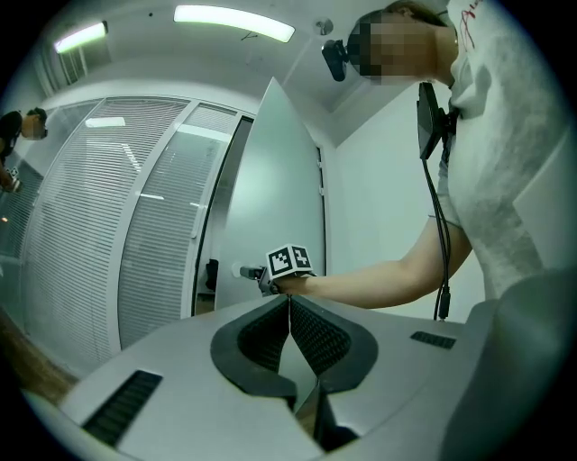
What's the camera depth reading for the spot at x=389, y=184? Close to 0.861 metres.
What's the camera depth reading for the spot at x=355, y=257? Close to 1.014 metres.
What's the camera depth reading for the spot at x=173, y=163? Close to 0.650 metres.
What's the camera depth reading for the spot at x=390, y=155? Close to 0.864 metres.
